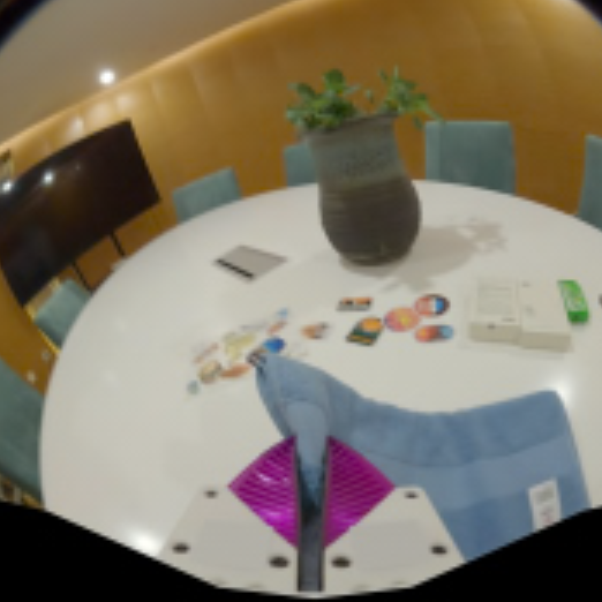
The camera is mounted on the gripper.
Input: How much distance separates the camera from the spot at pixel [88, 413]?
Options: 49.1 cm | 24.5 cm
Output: 49.1 cm
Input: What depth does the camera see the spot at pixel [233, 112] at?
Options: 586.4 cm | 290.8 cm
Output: 290.8 cm
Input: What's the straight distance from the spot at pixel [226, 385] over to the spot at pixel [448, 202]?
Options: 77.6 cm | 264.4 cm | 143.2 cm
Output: 77.6 cm
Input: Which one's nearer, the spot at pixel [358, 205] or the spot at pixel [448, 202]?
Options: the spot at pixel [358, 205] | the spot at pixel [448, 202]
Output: the spot at pixel [358, 205]
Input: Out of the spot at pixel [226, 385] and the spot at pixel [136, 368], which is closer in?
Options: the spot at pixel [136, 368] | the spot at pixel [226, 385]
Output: the spot at pixel [226, 385]
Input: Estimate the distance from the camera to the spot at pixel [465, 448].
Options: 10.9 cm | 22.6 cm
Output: 22.6 cm
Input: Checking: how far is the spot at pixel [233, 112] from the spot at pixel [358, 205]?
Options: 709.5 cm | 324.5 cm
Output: 324.5 cm
